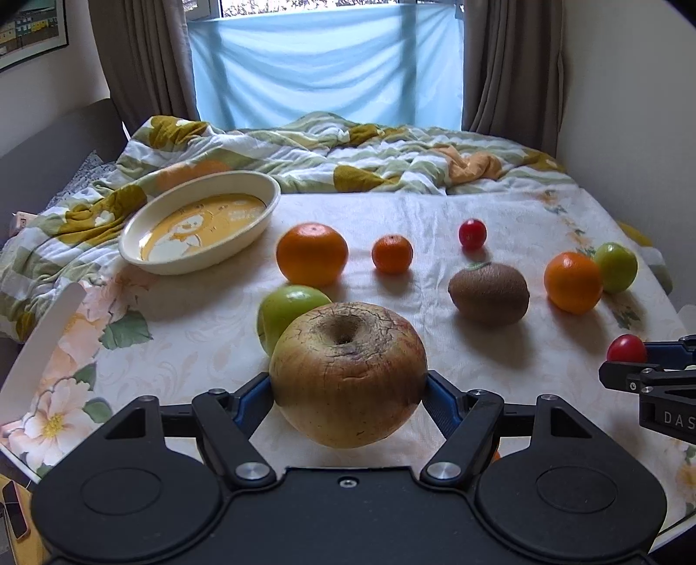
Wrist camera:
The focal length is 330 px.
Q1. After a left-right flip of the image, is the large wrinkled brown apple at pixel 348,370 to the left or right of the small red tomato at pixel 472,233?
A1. Right.

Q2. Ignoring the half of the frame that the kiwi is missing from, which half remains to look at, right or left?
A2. Right.

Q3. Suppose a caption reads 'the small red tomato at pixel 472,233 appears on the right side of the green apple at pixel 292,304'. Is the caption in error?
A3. No.

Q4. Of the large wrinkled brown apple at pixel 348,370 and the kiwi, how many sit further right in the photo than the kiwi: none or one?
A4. None.

